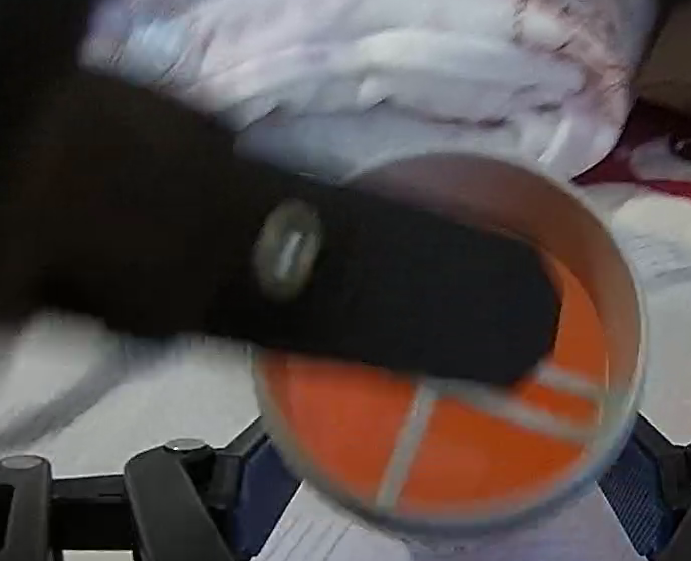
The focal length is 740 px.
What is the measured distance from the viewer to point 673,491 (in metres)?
0.092

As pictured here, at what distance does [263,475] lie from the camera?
10.8cm

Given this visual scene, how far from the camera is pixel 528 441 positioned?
95 millimetres

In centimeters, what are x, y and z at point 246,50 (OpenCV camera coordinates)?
(-5.9, -13.0, 41.0)

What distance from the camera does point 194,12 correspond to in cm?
43.4

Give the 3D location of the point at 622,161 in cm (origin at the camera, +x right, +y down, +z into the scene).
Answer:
(17.5, -7.6, 44.7)

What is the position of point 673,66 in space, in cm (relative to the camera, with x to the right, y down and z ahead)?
(19.5, -12.9, 40.5)

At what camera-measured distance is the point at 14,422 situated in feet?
0.863

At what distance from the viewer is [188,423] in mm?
265

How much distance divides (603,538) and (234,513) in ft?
0.481

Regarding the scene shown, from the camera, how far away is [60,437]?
0.856ft

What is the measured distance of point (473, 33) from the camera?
35.2 cm

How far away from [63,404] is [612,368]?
230 mm

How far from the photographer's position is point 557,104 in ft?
1.219
